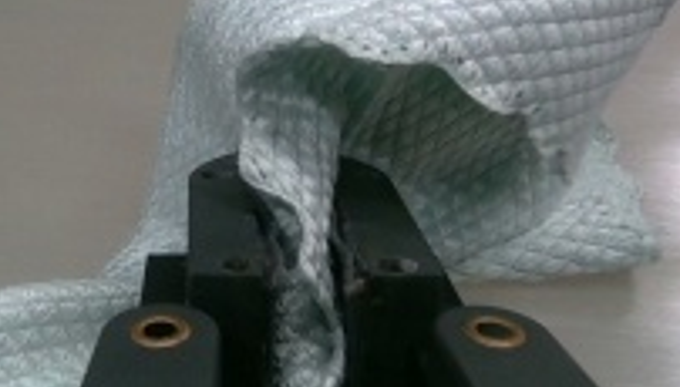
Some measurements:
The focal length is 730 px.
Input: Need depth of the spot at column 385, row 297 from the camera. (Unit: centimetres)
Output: 7.4 cm
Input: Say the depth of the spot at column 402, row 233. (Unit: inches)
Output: 3.3 in
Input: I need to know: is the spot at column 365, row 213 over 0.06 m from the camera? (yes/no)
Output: yes
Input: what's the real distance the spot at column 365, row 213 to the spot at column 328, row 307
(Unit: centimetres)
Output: 1.2 cm
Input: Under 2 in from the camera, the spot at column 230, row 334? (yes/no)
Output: no
